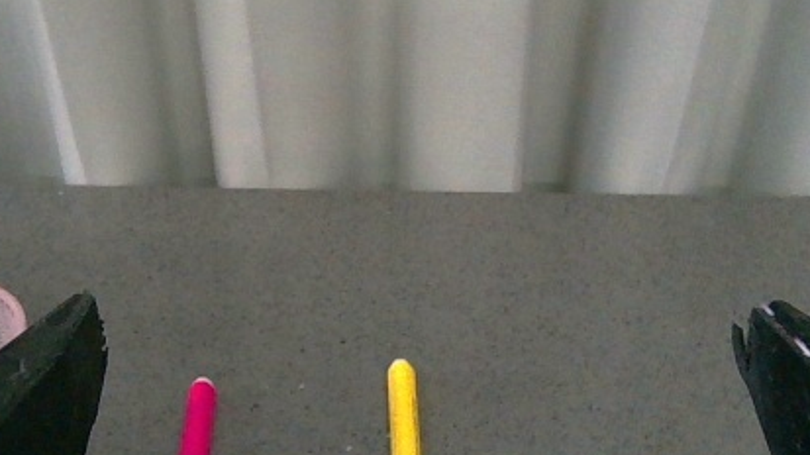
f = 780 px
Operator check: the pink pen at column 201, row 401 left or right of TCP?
left
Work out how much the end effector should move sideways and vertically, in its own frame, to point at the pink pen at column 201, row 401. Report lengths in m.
0.093 meters left, 0.280 meters down
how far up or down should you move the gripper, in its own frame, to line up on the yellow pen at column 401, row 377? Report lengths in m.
0.272 meters down
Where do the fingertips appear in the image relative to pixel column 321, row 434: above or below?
above
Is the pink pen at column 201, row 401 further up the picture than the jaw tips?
no
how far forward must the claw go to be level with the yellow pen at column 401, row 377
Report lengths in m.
0.248 meters
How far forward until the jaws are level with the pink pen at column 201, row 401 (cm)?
23.7 centimeters
